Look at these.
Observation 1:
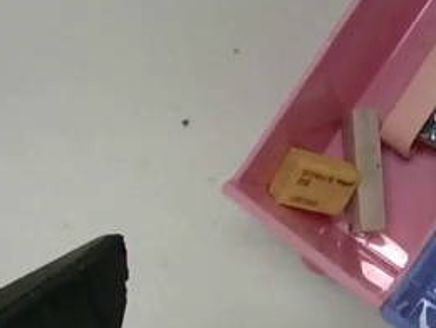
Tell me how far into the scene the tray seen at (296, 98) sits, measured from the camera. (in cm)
approx. 24.8 cm
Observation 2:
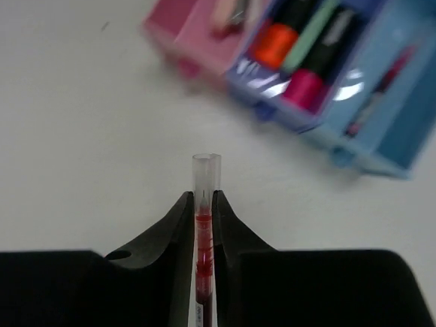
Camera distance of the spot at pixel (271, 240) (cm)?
approx. 28.4 cm
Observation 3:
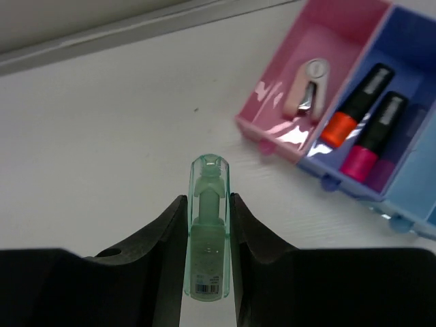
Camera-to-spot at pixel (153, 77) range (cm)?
approx. 35.9 cm
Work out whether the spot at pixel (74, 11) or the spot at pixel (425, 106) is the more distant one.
the spot at pixel (74, 11)
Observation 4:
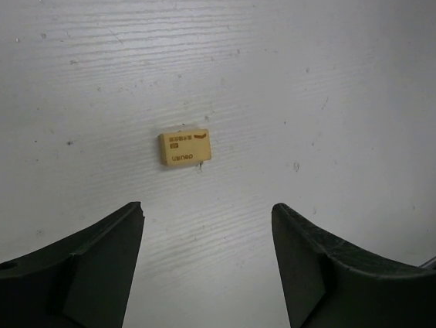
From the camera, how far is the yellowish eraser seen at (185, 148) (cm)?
approx. 20.4 cm
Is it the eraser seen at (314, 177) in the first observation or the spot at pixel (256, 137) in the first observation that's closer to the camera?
the eraser seen at (314, 177) in the first observation
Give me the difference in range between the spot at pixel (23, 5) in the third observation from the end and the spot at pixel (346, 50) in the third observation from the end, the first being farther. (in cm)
approx. 4.3 cm
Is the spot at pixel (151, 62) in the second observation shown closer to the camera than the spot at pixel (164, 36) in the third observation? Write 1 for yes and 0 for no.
1
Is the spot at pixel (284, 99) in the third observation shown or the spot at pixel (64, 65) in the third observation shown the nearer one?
the spot at pixel (284, 99) in the third observation shown
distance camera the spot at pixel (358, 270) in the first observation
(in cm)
approx. 26.2 cm
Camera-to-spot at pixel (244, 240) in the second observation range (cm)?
approx. 8.6 cm
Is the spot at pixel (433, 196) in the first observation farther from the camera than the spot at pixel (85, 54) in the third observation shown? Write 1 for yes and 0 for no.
0
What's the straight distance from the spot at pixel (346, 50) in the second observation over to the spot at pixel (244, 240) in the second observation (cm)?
approx. 22.4 cm
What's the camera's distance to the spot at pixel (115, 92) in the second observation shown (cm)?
approx. 28.8 cm
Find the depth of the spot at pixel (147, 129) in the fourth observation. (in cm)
approx. 20.4 cm
